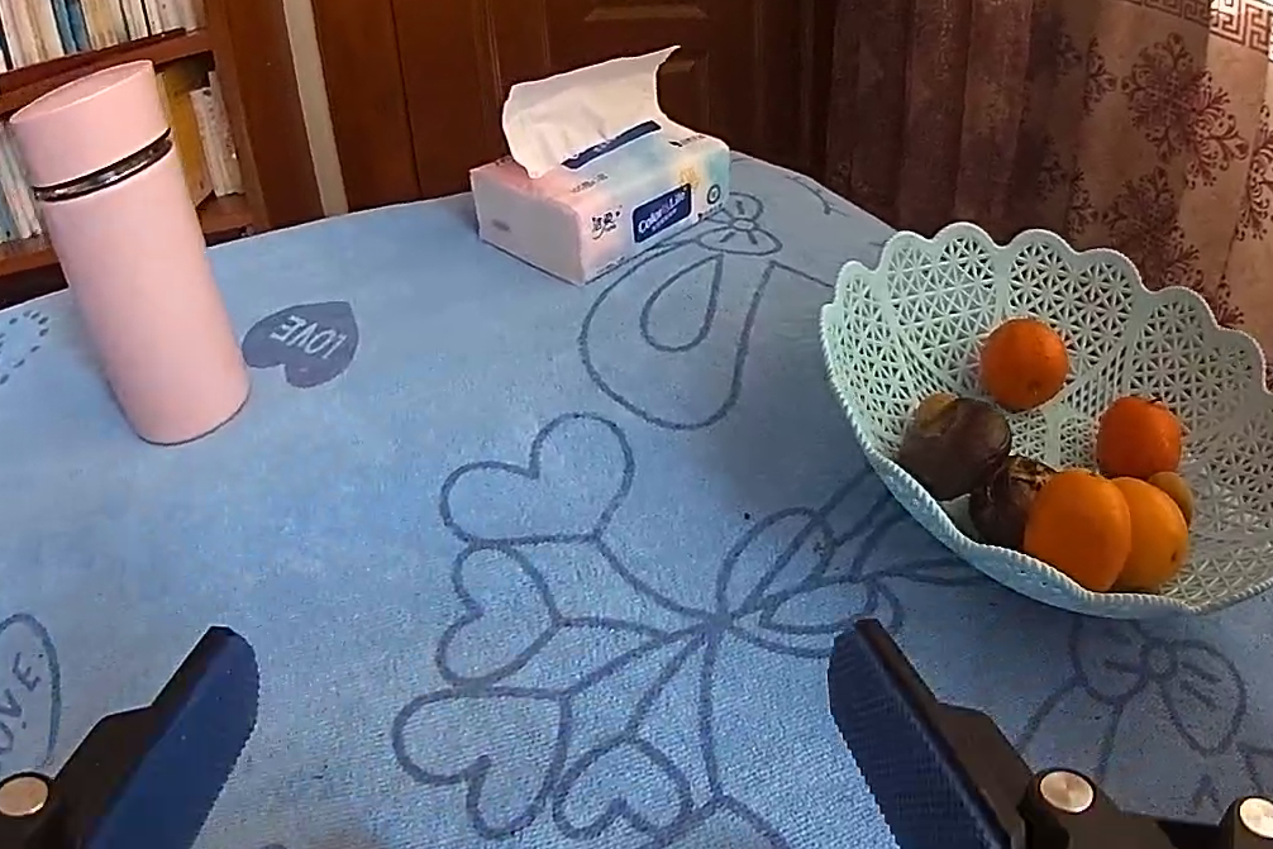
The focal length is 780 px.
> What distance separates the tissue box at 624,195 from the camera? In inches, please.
Approx. 15.6 in.
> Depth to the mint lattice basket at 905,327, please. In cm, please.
Approx. 31.0 cm.
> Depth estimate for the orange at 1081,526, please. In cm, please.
Approx. 19.4 cm.
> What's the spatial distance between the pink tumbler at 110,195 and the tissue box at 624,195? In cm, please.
Approx. 25.3 cm.
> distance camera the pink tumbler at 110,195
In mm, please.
Approx. 258 mm.
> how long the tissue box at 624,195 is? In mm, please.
Approx. 152 mm.
